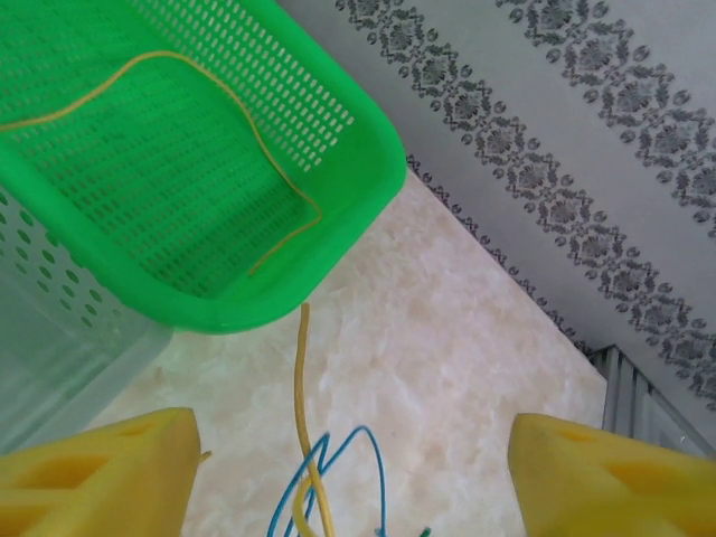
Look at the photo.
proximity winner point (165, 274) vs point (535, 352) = point (165, 274)
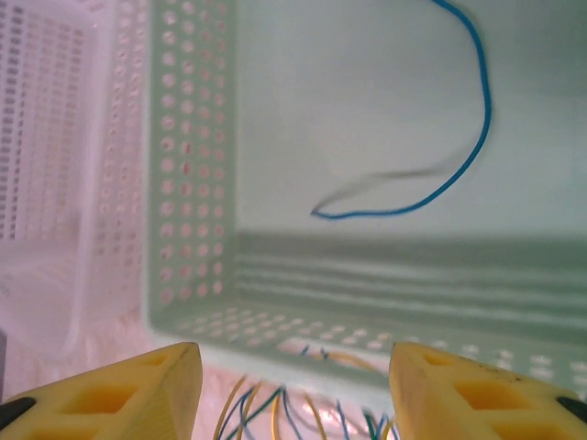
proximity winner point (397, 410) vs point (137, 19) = point (397, 410)
